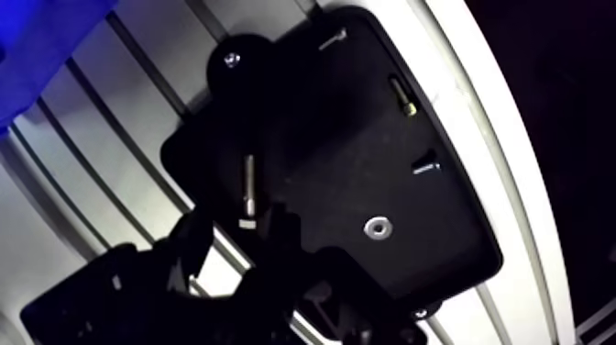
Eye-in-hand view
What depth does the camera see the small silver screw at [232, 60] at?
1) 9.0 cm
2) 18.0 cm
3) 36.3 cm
2)
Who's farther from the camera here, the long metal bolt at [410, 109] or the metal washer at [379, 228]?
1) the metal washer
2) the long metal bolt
1)
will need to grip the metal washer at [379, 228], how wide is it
1.9 cm
